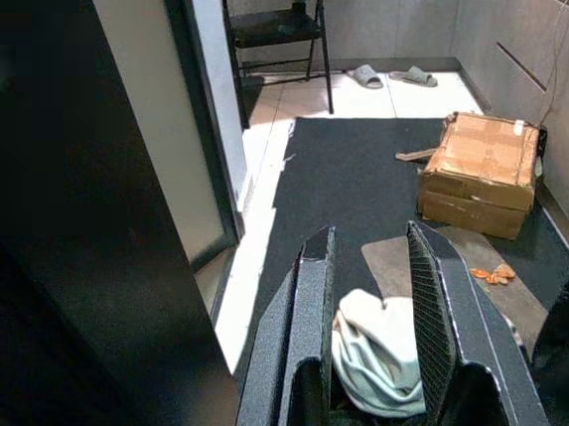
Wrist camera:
For my lab report, what is the width of the cardboard box at (481, 173)? Tell me briefly.
Something like 27.7 centimetres.

how far is it the cardboard box at (481, 173) to the grey garment at (377, 356)
Answer in a sentence.
The distance is about 84.6 centimetres.

How far away from the viewer does the cardboard box at (481, 173) sit? Tell me briefly.
Somewhere near 109.4 centimetres.

